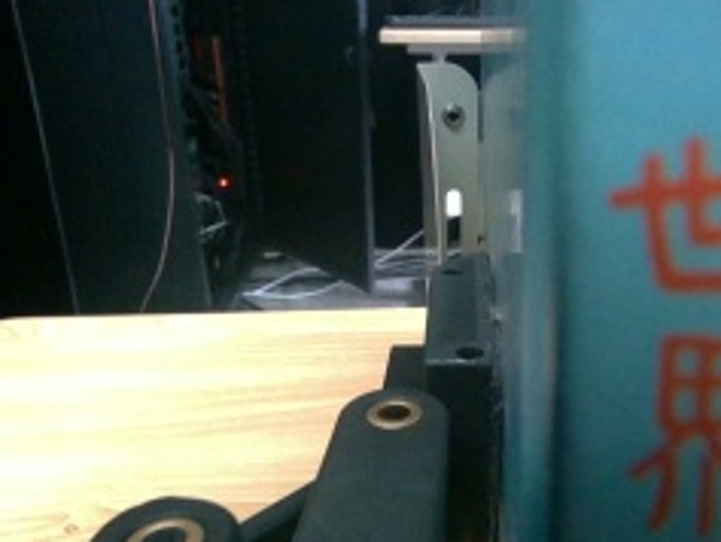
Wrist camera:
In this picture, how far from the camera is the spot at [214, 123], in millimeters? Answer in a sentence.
The spot at [214, 123] appears at a camera distance of 1909 mm.

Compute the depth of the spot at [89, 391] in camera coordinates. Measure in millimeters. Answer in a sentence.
The distance from the camera to the spot at [89, 391] is 381 mm.

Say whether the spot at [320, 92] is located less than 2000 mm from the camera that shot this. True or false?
True

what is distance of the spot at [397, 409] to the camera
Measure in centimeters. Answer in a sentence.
Seen from the camera, the spot at [397, 409] lies at a depth of 7.8 cm.

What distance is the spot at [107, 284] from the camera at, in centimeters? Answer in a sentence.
The depth of the spot at [107, 284] is 140.1 cm.

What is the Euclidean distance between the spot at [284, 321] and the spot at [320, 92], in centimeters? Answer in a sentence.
A string stretched from the spot at [284, 321] to the spot at [320, 92] would measure 129.6 cm.

